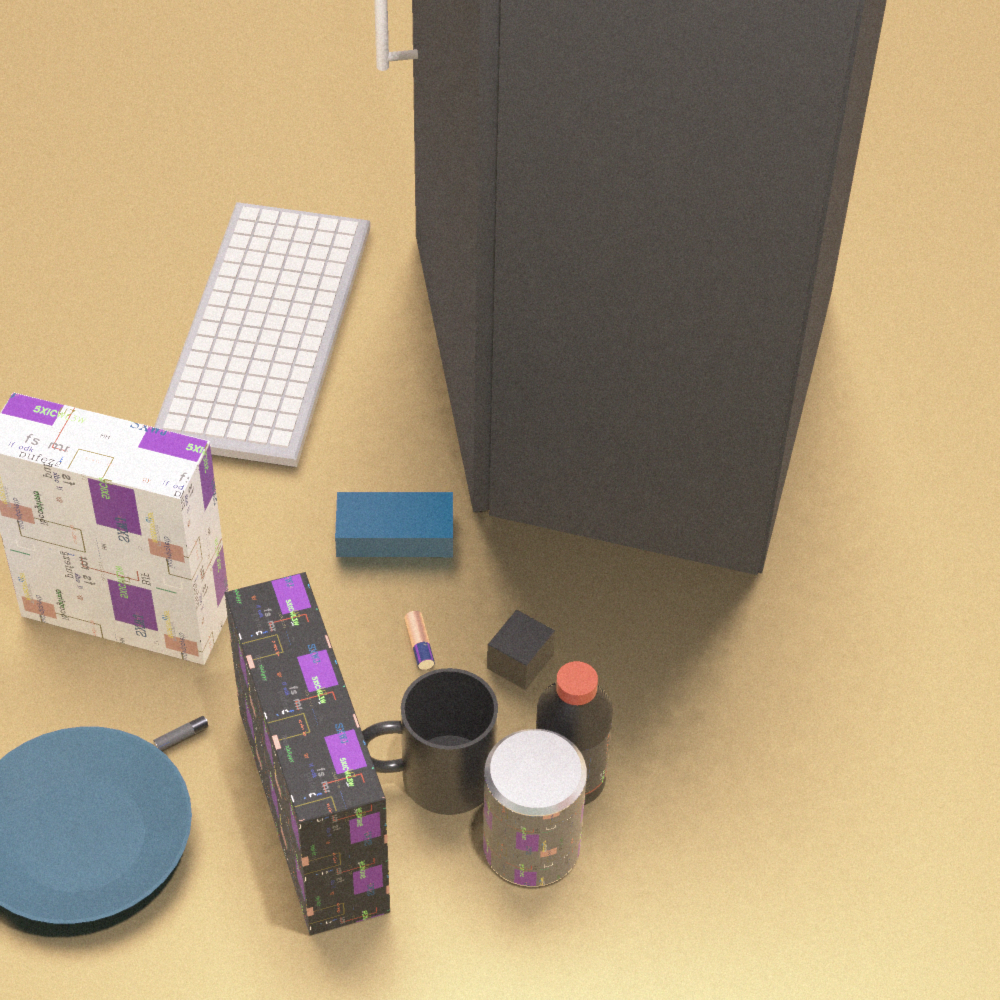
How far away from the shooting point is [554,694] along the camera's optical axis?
1658 mm

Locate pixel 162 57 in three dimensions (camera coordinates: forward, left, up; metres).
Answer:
(2.281, 0.343, 0.450)

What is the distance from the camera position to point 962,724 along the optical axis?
178.5cm

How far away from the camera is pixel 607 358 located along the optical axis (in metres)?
1.72

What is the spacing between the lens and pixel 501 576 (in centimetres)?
187.0

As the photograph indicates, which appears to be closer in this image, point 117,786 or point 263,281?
point 117,786

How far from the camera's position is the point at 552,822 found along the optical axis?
161.3 centimetres

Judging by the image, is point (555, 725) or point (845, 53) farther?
point (555, 725)

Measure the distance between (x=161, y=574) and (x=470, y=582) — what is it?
0.27 m

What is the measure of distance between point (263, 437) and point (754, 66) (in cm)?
63.9

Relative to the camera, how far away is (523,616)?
5.911 ft

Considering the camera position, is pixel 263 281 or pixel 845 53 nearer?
pixel 845 53

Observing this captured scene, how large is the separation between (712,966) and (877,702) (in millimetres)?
277

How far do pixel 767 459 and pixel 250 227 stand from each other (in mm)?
603

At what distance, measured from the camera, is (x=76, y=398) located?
6.518 feet

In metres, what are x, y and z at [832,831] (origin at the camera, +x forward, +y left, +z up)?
(1.721, -0.255, -0.254)

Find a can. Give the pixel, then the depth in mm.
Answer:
[533,807], 1602 mm

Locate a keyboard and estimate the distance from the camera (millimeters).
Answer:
(265, 332), 2018 millimeters

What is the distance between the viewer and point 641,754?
69.36 inches
